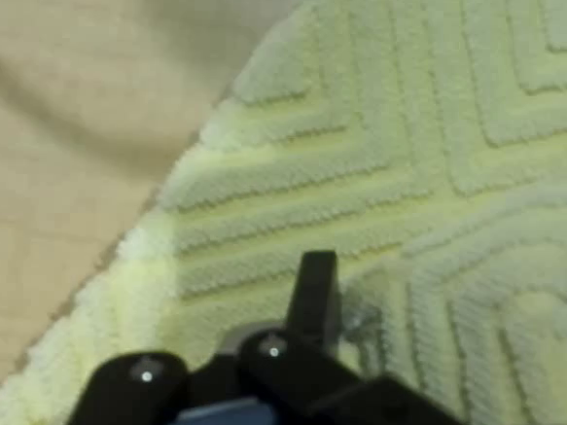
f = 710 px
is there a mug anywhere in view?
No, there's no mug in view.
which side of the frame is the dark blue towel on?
Right side, but it's pale yellow-green.
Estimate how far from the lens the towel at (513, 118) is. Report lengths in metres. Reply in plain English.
It's 0.162 meters away.
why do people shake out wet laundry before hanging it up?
Shaking it out loosens wrinkles and helps it dry more evenly.
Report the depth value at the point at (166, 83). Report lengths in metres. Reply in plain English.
Looks like 0.183 meters.
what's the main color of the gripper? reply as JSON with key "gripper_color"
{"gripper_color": "black"}
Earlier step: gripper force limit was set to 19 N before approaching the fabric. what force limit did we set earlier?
The gripper force limit was set to 19 N.
